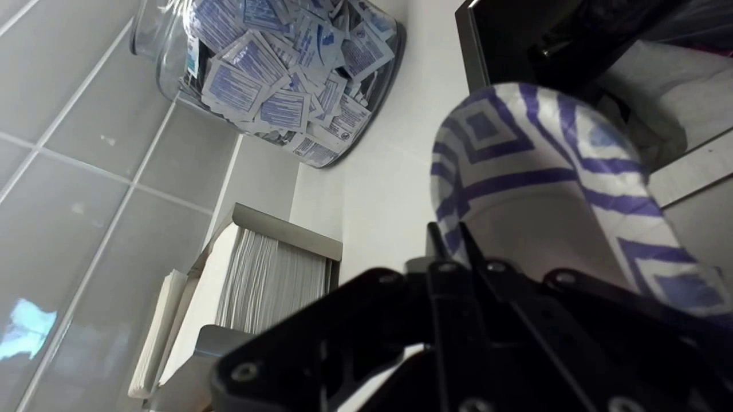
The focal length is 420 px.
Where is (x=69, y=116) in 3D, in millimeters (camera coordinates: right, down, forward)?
(-377, -115, 527)

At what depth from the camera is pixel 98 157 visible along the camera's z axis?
52.4cm

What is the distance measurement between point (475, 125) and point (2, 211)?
50.8cm

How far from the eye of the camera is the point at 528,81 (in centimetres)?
37.5

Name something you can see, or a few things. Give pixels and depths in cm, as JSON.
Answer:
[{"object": "white plate", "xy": [533, 222], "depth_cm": 16.8}]

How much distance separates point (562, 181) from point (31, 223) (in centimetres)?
52.3

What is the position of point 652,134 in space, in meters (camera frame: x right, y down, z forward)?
(0.295, -0.077, 0.438)

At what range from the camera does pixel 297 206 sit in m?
0.62

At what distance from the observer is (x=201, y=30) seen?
0.41 metres

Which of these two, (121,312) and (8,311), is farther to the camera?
(121,312)

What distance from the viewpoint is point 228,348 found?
30.3 centimetres

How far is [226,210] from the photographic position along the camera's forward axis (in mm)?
577

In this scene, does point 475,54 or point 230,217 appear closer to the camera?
point 475,54

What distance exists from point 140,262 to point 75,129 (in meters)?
0.19

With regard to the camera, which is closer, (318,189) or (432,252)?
(432,252)

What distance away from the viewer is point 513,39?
40.6 centimetres

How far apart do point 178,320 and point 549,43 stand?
468 mm

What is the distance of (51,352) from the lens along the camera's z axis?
1.338ft
